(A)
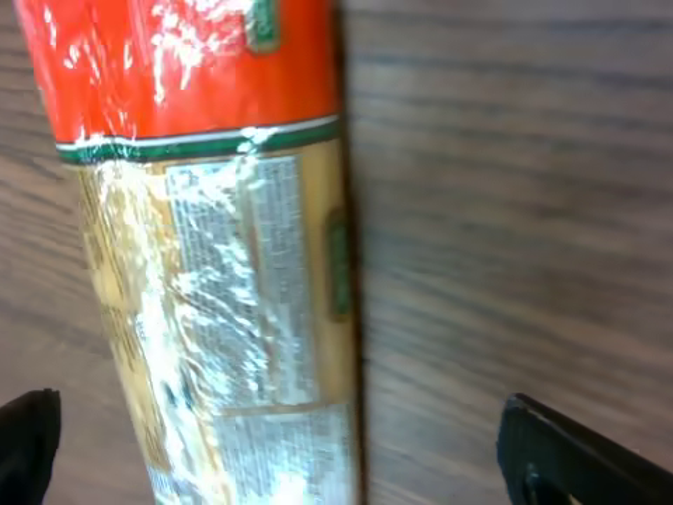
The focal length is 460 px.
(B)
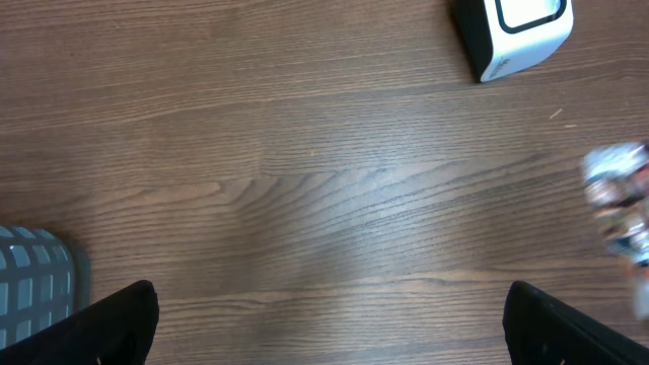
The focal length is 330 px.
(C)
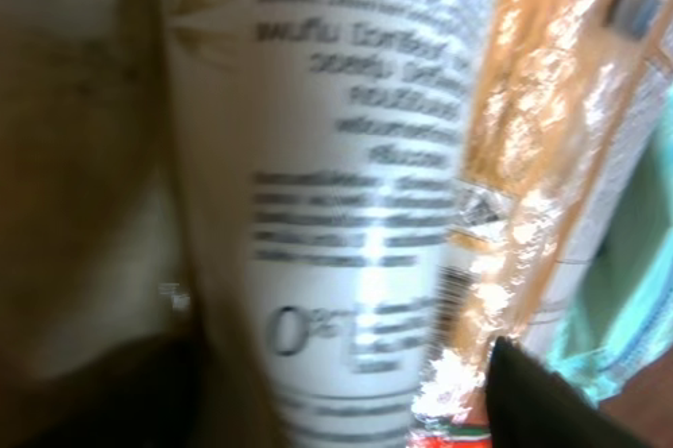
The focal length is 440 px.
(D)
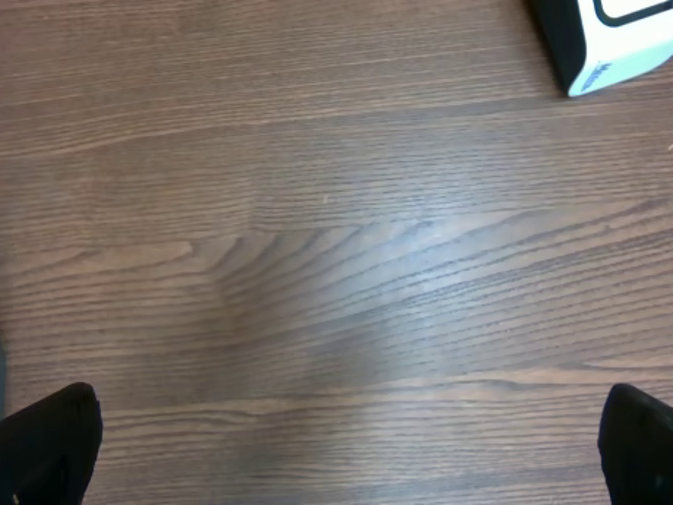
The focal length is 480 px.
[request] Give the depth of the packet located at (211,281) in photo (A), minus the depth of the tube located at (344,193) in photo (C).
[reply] 2.7 inches
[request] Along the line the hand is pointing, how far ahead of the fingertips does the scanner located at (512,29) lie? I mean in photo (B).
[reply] 11.2 inches
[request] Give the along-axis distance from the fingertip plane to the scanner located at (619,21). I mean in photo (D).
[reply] 11.2 inches
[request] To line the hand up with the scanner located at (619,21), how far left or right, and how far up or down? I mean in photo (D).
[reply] Right 7.4 inches and up 2.6 inches
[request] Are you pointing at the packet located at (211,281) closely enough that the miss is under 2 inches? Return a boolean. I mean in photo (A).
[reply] True
